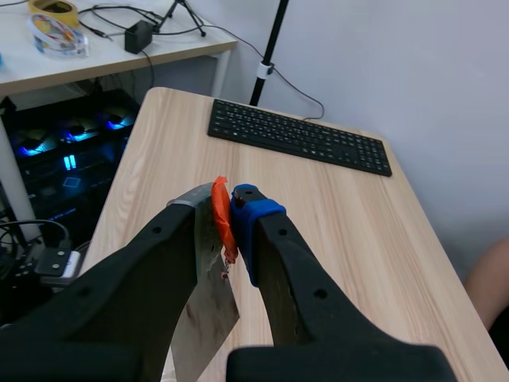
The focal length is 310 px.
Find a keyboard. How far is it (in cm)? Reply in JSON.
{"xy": [302, 138], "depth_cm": 67.7}
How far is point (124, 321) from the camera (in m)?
0.068
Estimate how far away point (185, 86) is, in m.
1.101
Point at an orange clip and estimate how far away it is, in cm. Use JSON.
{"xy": [224, 216], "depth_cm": 11.3}
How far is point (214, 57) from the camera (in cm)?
98.9
